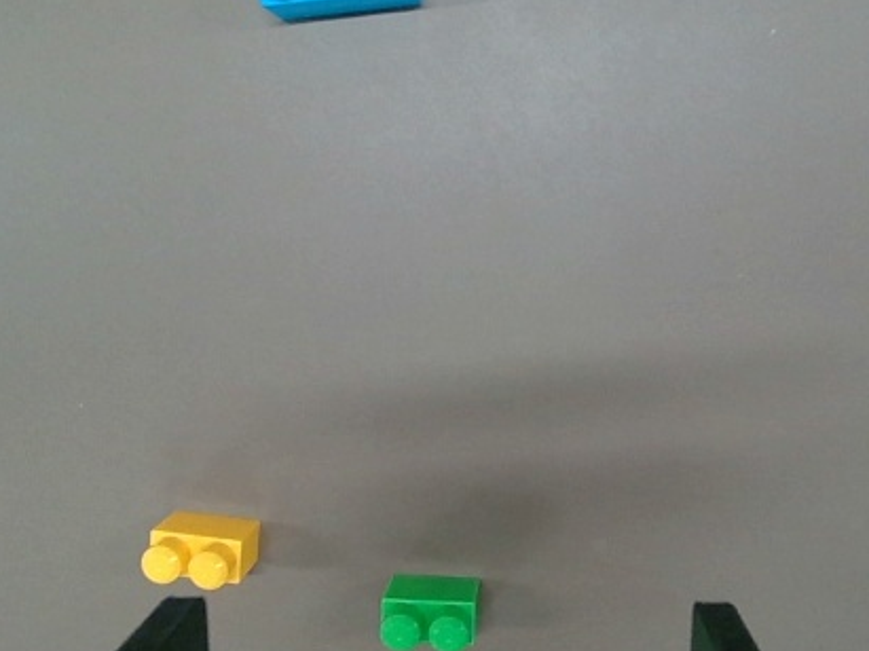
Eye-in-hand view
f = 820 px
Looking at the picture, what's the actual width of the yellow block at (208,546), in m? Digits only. 0.070
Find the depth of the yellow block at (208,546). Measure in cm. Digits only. 54.1
